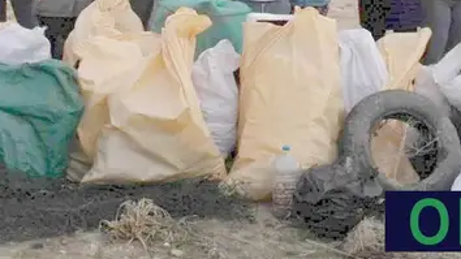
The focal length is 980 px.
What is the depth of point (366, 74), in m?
4.527
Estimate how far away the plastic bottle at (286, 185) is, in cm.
419.1
